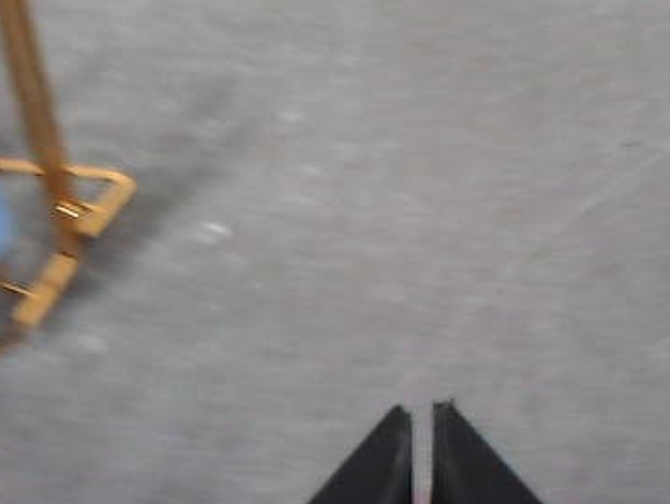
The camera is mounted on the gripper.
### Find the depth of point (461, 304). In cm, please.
32.5 centimetres

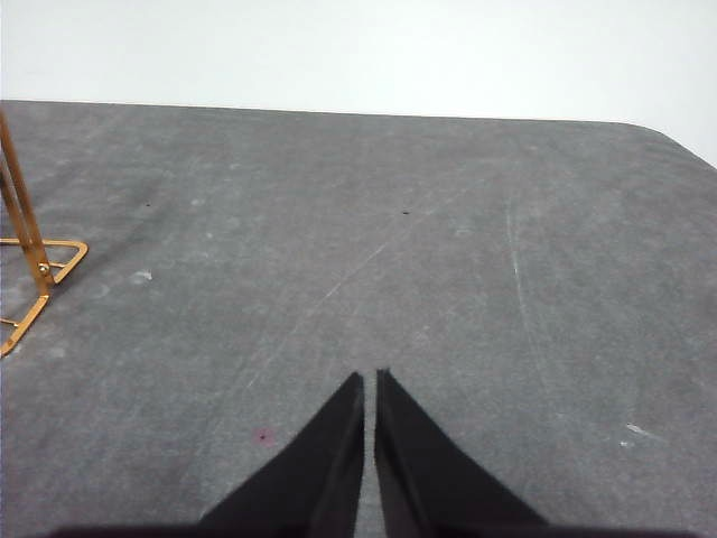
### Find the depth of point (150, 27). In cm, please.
61.8 centimetres

